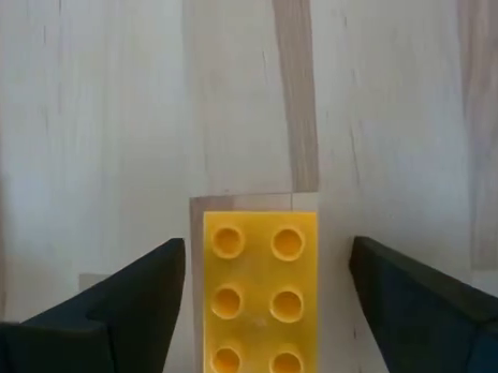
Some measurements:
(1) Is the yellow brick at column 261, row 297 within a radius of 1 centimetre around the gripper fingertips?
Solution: no
